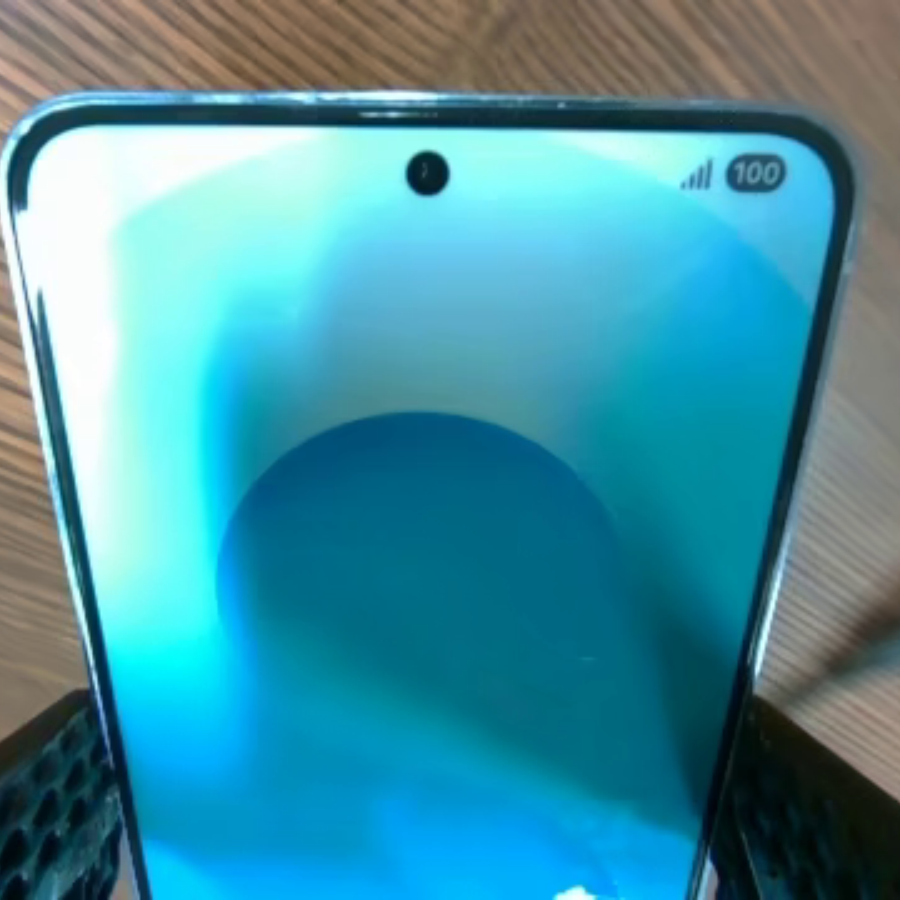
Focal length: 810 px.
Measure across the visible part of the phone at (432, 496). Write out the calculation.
Real size ≈ 7.0 cm
Endpoints: (56, 496), (791, 496)
Apparent size = 791 − 56 = 735 px
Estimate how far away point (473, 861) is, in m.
0.095
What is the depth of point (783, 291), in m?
0.068
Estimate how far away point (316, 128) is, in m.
0.065
